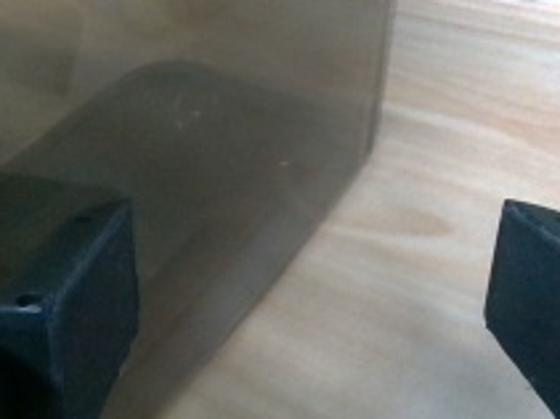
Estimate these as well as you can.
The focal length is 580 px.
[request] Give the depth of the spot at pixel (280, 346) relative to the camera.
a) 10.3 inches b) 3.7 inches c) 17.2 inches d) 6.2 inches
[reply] d
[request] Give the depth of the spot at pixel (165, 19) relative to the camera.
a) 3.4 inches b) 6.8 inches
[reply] a
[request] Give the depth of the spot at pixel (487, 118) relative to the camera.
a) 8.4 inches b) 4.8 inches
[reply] a
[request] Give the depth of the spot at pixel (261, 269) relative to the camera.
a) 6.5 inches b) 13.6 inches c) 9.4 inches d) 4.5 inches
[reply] a
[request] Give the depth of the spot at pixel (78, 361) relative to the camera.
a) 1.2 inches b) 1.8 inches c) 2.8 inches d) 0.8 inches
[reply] c
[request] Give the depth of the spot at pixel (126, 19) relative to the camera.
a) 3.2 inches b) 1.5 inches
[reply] a
